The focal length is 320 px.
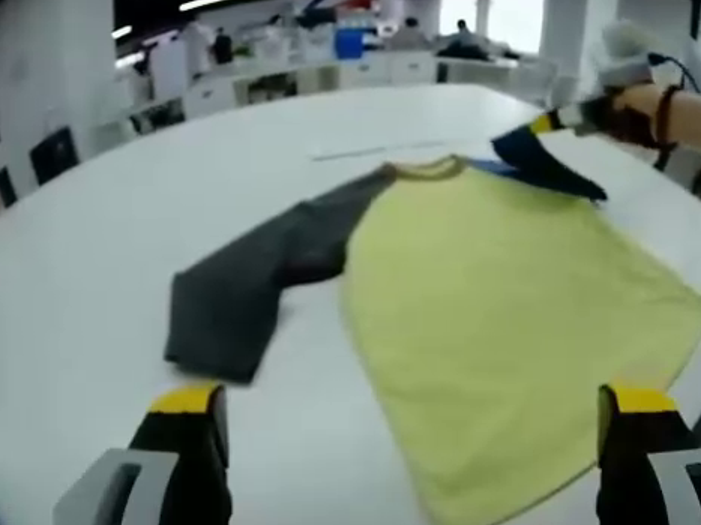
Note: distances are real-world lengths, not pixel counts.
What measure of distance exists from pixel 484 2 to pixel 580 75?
2.588m

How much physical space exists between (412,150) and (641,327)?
1.481ft

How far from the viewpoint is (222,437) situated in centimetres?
9.0

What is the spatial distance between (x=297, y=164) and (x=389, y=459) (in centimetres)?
47.1

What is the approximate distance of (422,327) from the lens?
241 mm

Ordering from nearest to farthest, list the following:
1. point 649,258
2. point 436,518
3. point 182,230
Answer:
1. point 436,518
2. point 649,258
3. point 182,230

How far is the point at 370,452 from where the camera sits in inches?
6.84

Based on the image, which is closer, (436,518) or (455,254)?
(436,518)

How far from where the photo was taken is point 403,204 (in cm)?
37.9

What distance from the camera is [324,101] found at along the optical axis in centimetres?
92.9

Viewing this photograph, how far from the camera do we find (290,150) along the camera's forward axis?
583 millimetres

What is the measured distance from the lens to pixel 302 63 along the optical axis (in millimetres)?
2033

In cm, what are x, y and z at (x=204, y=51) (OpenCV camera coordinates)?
(-201.2, -261.0, 311.3)

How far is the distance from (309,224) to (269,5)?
6105 mm

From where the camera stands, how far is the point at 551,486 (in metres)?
0.128

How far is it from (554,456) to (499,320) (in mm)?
121

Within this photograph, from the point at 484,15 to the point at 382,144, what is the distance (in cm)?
571.7

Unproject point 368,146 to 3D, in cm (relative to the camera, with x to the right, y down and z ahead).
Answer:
(2.8, -21.4, 56.2)

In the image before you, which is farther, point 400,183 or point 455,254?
point 400,183

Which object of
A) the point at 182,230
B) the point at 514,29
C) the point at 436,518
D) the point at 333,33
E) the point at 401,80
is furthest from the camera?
the point at 514,29

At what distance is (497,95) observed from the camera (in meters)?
0.942

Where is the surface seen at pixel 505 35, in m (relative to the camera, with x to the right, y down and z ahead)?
(2.345, -3.788, 3.795)

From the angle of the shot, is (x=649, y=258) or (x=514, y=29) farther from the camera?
(x=514, y=29)
